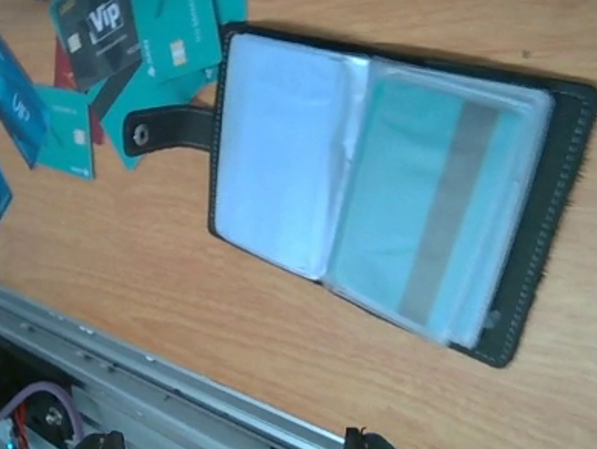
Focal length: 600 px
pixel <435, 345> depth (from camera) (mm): 251
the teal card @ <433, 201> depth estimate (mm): 224
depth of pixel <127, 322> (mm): 381
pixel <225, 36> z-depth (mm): 274
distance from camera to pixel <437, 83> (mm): 215
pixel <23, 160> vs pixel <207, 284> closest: pixel <207, 284>
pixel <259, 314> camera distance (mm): 307
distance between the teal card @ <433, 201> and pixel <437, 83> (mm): 41
